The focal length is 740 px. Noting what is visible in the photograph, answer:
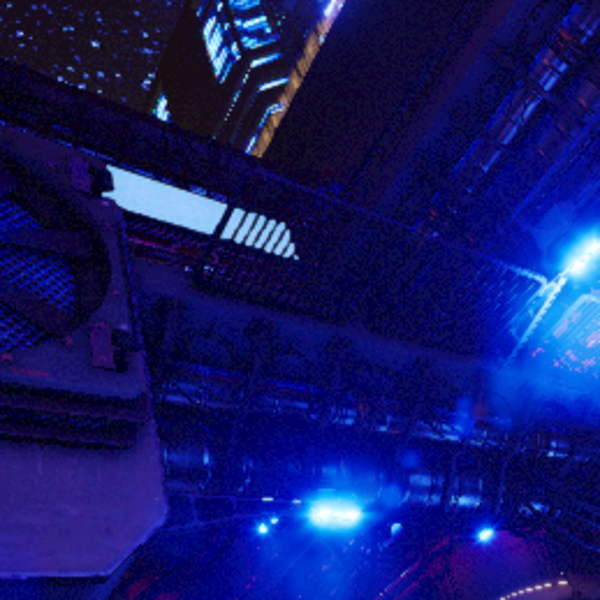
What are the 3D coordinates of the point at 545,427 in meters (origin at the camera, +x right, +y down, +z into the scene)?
(5.71, 2.93, 16.33)

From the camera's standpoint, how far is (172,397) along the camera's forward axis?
12137 mm

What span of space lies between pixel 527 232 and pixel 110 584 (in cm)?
1269

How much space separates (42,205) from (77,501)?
3995mm

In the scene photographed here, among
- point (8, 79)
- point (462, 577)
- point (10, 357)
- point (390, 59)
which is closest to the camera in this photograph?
point (10, 357)

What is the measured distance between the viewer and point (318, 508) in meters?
10.3

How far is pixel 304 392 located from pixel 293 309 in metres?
1.52

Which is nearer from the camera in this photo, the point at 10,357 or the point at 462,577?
the point at 10,357

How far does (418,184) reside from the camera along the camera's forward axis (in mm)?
19691

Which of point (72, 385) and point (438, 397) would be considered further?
point (438, 397)

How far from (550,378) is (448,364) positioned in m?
3.06

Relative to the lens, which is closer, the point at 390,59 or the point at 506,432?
the point at 506,432

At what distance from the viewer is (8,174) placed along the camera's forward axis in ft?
33.5

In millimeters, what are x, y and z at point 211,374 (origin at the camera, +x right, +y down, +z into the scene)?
(-1363, 1294, 12583)

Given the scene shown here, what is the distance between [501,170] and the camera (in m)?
19.2

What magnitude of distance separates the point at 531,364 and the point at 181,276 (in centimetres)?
784

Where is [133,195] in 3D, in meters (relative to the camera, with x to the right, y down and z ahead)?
(-8.96, -5.38, 46.51)

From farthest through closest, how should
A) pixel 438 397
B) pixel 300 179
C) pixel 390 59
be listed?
1. pixel 390 59
2. pixel 300 179
3. pixel 438 397

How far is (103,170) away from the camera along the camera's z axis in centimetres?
1075

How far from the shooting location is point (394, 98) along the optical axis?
76.8 m

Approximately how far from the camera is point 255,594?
24.9 meters

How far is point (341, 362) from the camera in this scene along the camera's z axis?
13.2m

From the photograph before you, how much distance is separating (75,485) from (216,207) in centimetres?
4258
